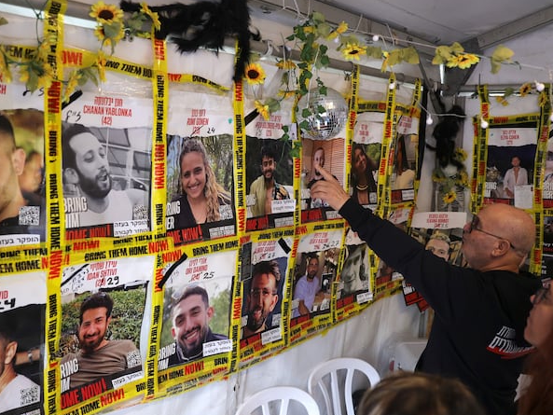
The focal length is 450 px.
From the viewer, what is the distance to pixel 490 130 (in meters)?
2.61

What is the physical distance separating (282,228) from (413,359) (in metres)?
1.24

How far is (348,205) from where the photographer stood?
162 cm

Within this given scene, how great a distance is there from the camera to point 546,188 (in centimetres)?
249

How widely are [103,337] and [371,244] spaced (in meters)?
0.91

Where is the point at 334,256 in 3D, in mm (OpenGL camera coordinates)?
(264, -227, -2059)

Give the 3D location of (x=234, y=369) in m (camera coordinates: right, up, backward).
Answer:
(-0.16, -0.60, -1.65)

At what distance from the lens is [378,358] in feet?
8.55

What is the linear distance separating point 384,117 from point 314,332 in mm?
1068

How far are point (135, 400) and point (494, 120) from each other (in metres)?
2.34

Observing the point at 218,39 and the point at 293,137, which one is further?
the point at 293,137

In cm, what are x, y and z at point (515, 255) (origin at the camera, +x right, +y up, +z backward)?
(83, -17, -158)

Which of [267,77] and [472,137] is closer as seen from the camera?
[267,77]

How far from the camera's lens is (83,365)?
1.23 m

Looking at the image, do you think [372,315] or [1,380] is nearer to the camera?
[1,380]

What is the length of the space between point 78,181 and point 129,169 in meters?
0.14

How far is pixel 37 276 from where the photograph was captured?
1100 millimetres

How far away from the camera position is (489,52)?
2580 millimetres

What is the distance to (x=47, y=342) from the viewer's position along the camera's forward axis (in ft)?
3.75

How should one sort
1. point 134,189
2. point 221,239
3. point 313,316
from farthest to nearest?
point 313,316, point 221,239, point 134,189

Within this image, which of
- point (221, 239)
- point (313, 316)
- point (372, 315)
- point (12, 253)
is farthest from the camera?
point (372, 315)

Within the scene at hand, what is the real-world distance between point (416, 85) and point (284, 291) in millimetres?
1279

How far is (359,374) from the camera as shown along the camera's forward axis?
2473mm
